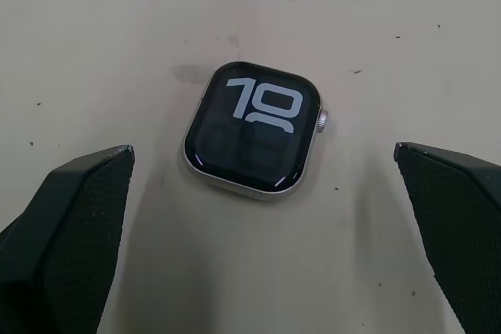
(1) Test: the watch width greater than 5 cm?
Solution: No.
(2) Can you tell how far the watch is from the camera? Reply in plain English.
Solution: Seen from the camera, the watch lies at a depth of 11.9 cm.
